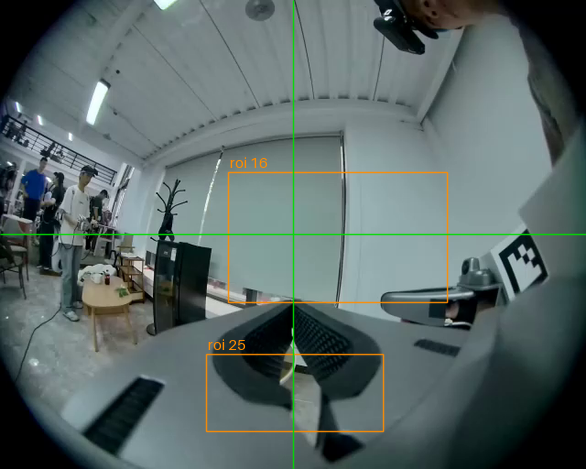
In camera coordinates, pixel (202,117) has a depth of 1.52 meters.
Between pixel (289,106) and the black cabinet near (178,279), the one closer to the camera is the black cabinet near (178,279).
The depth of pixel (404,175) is 1.03 meters.
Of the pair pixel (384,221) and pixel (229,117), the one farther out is pixel (229,117).
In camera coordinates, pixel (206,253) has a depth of 1.25 meters.
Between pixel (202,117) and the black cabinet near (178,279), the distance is 2.30 meters.
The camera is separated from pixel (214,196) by 1.70 meters.
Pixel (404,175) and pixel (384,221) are 0.52 meters apart.
